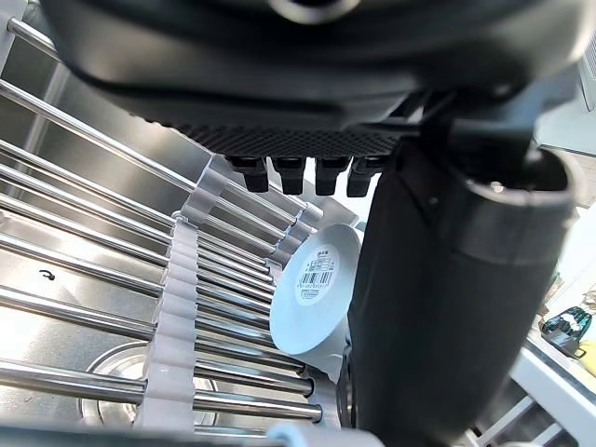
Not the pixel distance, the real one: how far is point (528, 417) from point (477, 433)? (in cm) 3.4 cm.
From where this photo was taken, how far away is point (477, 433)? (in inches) 7.4 in.
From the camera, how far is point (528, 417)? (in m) 0.175 m.
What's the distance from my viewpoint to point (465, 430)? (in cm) 6.2 cm.
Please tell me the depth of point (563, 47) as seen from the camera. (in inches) 1.5 in.
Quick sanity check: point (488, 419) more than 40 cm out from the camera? No.
